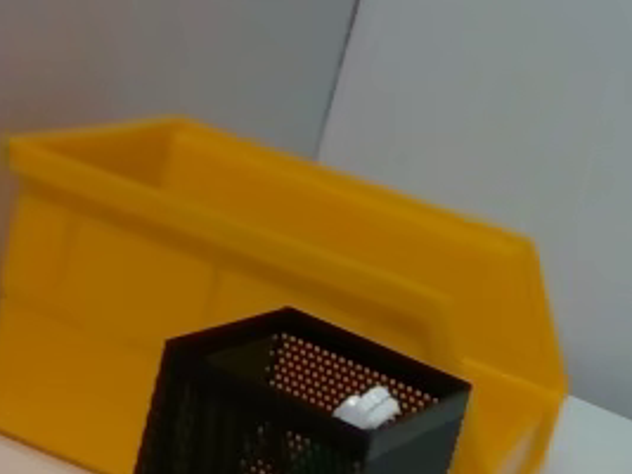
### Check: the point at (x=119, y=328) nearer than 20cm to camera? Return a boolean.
false

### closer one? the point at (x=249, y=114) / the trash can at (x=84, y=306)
the trash can at (x=84, y=306)

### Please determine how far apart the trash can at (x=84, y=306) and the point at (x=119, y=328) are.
1.7cm

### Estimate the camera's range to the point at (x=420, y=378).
46.0cm

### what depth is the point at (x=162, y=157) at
66.7cm

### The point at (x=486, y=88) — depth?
85.3cm

